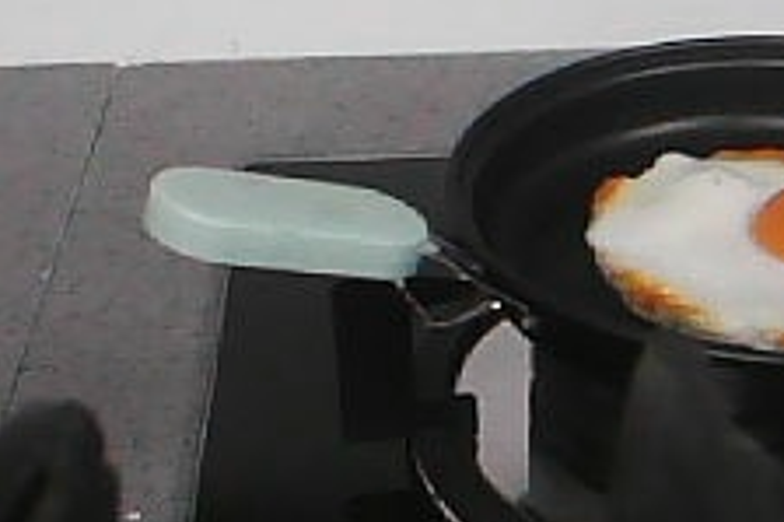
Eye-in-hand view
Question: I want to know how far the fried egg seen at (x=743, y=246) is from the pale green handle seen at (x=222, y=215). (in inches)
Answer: 5.5 inches

